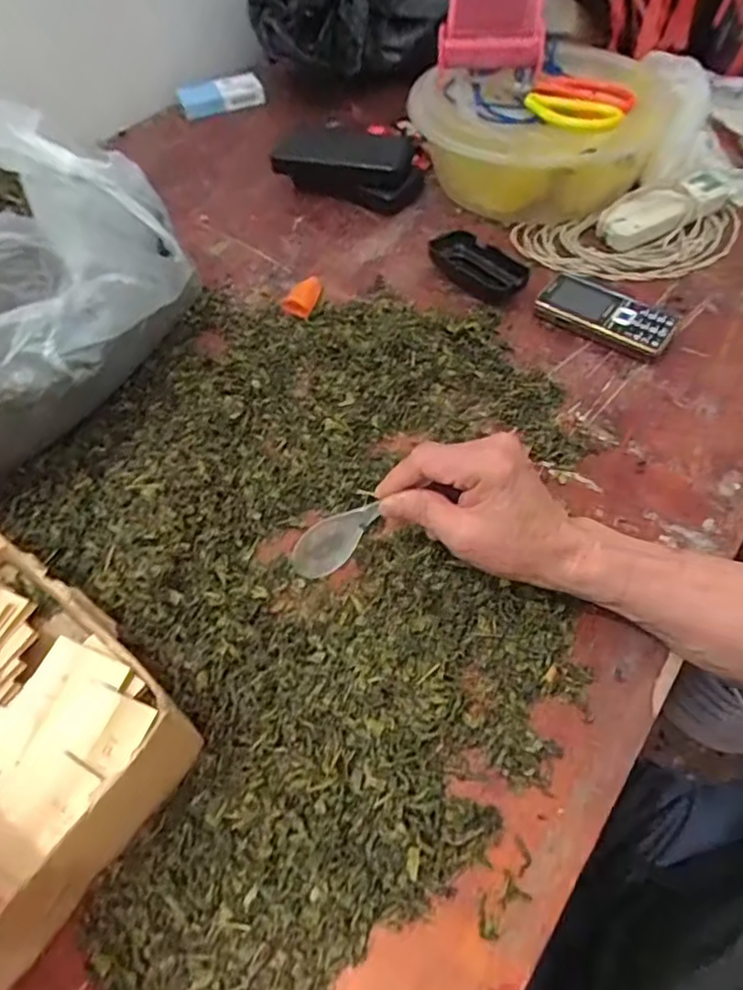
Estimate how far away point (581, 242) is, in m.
0.617
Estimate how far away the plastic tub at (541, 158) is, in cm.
70.4
